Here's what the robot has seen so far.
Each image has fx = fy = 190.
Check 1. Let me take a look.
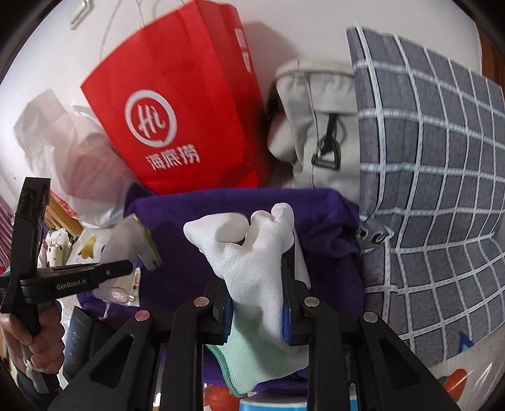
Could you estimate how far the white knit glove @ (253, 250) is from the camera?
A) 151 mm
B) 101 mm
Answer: B)
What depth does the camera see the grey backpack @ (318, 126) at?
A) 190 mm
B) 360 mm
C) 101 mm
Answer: A)
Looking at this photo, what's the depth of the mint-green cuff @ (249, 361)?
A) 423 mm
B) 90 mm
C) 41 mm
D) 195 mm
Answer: B)
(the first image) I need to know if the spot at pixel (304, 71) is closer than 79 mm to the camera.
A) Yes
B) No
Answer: B)
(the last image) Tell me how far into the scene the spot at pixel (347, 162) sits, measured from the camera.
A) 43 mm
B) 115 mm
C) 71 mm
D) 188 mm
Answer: D)
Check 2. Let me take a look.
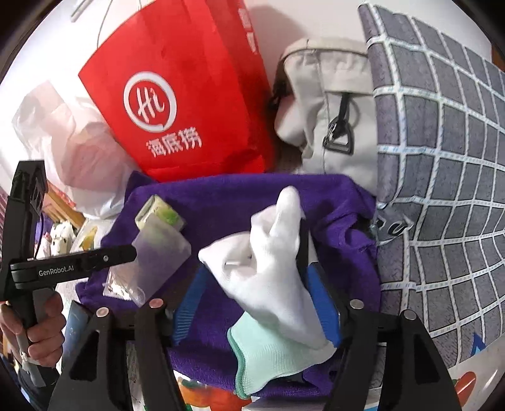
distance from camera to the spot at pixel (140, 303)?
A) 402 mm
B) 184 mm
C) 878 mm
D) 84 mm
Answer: B)
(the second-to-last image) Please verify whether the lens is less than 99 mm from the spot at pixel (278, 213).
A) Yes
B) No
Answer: B)
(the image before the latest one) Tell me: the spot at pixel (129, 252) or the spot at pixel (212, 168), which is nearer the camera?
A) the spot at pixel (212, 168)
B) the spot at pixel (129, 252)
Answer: B)
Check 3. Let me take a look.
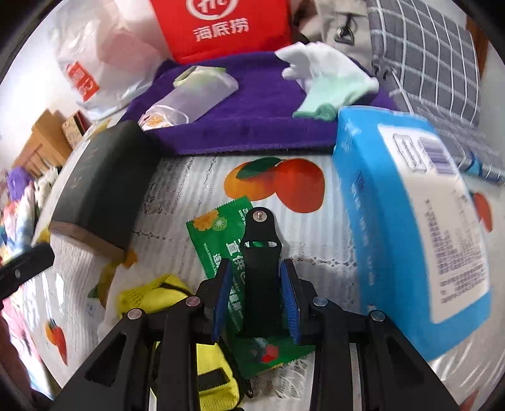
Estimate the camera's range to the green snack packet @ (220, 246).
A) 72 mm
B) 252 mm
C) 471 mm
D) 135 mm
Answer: D)
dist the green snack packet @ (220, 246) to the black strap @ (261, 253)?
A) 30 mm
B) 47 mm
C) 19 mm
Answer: A)
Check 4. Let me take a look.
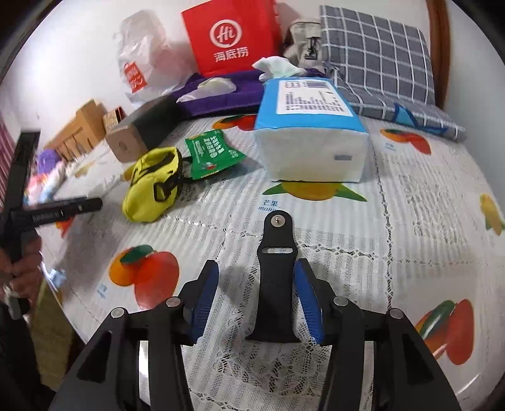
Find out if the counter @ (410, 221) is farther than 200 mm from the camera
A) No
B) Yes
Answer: A)
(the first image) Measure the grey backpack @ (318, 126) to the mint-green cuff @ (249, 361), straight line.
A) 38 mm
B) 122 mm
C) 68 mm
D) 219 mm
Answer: D)
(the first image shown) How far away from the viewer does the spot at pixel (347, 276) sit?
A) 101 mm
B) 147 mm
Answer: B)
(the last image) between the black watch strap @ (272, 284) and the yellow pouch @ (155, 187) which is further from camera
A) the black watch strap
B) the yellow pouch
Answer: B)
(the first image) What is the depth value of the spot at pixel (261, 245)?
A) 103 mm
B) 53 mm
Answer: A)
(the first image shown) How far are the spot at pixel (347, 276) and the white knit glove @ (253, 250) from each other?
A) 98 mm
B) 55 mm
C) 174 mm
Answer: A)
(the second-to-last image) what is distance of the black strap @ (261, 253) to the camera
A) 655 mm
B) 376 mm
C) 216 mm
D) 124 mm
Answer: D)
